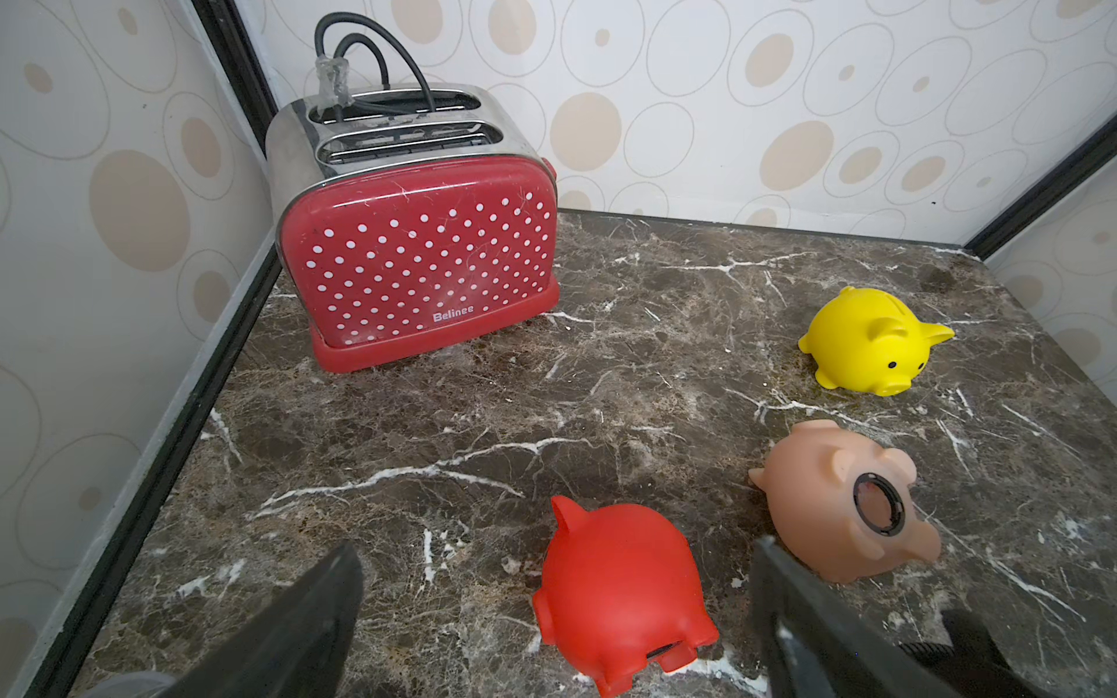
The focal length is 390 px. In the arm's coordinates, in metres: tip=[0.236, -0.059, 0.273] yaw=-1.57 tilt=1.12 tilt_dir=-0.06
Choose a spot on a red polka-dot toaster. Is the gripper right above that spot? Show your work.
Red polka-dot toaster: pixel (413, 197)
Where the gripper would land: (510, 636)
Error right in the picture ≈ -0.099 m
Error up in the picture ≈ 0.258 m
Picture right, in the arm's axes = (cos(yaw), sin(yaw)) = (cos(-1.57), sin(-1.57)) = (0.001, -1.000)
Picture up, in the arm's axes = (-sin(yaw), cos(yaw)) = (1.000, 0.001)
Move = error right * picture right + error up * picture up = -0.099 * (0.001, -1.000) + 0.258 * (1.000, 0.001) = (0.258, 0.099) m
Target = tip + move = (0.236, -0.059) + (0.258, 0.099) = (0.494, 0.040) m
Length of the move = sqrt(0.258^2 + 0.099^2) = 0.276 m
Lined up (within 0.02 m)? 0.276 >= 0.02, so no
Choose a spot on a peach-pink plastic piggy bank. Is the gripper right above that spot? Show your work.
Peach-pink plastic piggy bank: pixel (835, 483)
Where the gripper would land: (510, 636)
Error right in the picture ≈ 0.242 m
Error up in the picture ≈ 0.087 m
Picture right, in the arm's axes = (cos(yaw), sin(yaw)) = (cos(-1.57), sin(-1.57)) = (0.001, -1.000)
Picture up, in the arm's axes = (-sin(yaw), cos(yaw)) = (1.000, 0.001)
Move = error right * picture right + error up * picture up = 0.242 * (0.001, -1.000) + 0.087 * (1.000, 0.001) = (0.087, -0.242) m
Target = tip + move = (0.236, -0.059) + (0.087, -0.242) = (0.323, -0.301) m
Length of the move = sqrt(0.087^2 + (-0.242)^2) = 0.257 m
Lined up (within 0.02 m)? 0.257 >= 0.02, so no
